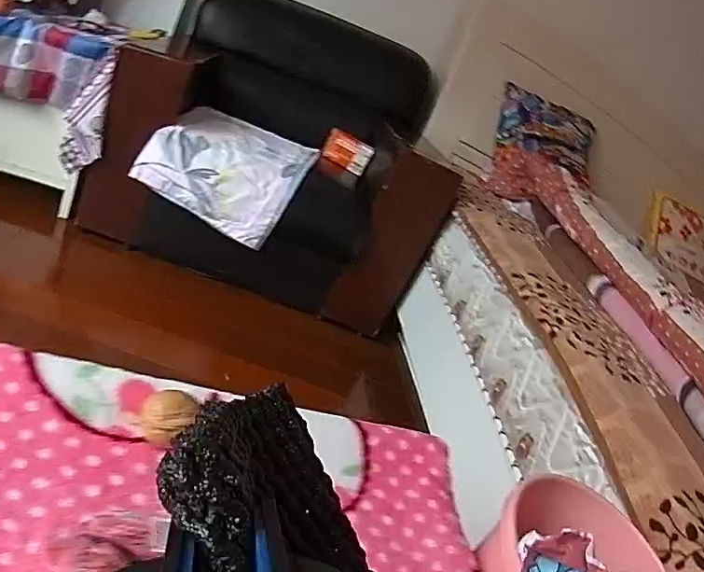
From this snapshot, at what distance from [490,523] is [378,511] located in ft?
2.073

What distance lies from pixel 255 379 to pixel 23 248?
0.698m

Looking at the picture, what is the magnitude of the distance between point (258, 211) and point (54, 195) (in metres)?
0.698

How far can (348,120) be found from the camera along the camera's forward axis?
181.3 cm

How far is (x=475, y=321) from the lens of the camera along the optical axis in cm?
124.3

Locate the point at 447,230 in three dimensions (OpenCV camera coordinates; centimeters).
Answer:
(26.2, -15.5, 156.2)

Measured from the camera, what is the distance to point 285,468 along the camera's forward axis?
0.119 metres

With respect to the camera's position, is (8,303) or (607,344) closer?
(607,344)

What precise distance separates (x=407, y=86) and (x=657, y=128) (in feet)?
3.561

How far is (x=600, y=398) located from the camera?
2.663 ft

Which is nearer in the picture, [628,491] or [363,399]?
[628,491]

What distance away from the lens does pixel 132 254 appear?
151.6cm

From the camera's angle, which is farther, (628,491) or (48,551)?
(628,491)

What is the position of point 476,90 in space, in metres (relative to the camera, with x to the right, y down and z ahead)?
(0.468, -0.700, 1.960)

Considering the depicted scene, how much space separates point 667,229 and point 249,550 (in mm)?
2450

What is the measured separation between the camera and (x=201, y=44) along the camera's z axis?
176.0cm

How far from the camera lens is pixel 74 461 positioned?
11.26 inches

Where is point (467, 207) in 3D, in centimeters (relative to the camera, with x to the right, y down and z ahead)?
(31.3, -21.2, 151.6)

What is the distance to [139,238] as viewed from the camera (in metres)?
1.490

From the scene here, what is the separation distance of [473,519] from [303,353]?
0.671 m

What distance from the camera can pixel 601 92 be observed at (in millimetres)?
2014

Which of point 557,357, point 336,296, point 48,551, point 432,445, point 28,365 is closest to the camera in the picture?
point 48,551

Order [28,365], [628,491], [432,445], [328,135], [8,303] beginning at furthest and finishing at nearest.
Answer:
1. [328,135]
2. [8,303]
3. [628,491]
4. [432,445]
5. [28,365]
